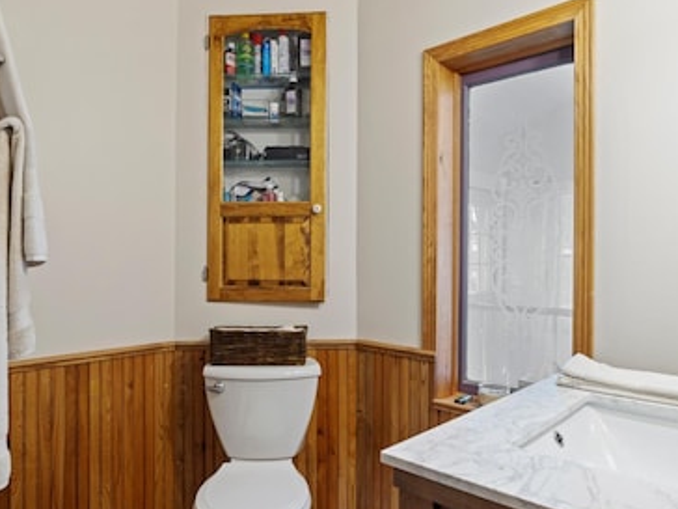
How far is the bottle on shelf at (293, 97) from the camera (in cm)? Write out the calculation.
Opposite edges: (293, 72), (291, 116)
Physical size ≈ 19.2 cm
Size in pixels = √((293 − 291)² + (116 − 72)²) = 44 px
Focal length ≈ 520 px
Depth = focal length × physical size / size in pixels = 520 × 19.2 / 44 = 226.9 cm
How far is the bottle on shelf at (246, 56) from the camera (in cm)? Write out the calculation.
Opposite edges: (245, 33), (245, 74)
Physical size ≈ 18.2 cm
Size in pixels = 74 − 33 = 41 px
Depth = focal length × physical size / size in pixels = 520 × 18.2 / 41 = 230.8 cm
